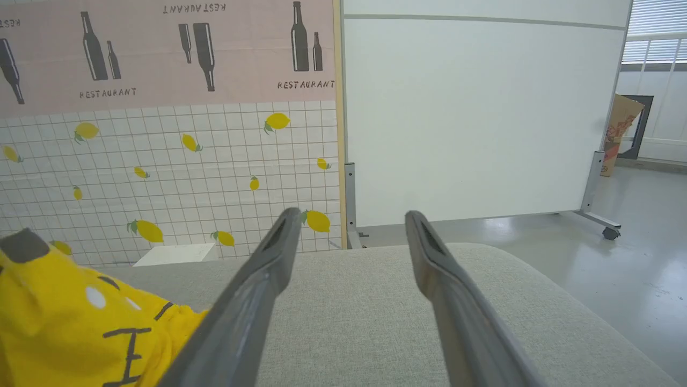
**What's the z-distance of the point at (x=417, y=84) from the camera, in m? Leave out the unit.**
0.986

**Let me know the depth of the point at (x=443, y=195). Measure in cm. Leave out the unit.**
114.4

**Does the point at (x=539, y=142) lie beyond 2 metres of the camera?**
No.

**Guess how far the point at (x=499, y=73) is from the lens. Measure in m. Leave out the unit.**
0.996

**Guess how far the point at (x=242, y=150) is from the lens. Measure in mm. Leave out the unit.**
844

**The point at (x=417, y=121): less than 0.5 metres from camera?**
No.

